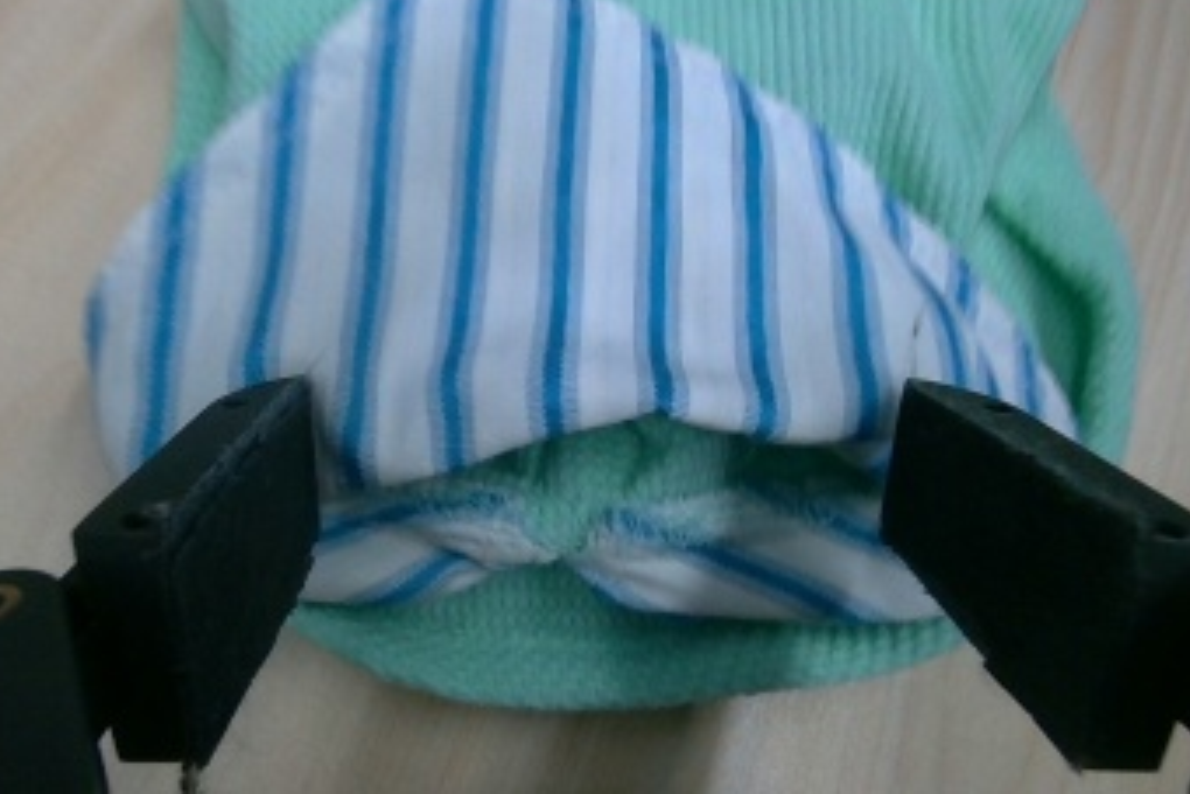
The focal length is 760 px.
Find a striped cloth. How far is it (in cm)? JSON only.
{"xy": [523, 232], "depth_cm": 10.0}
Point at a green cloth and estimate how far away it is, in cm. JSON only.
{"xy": [897, 47], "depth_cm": 13.7}
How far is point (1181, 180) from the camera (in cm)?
15.6
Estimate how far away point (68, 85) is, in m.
0.146
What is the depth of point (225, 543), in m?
0.071
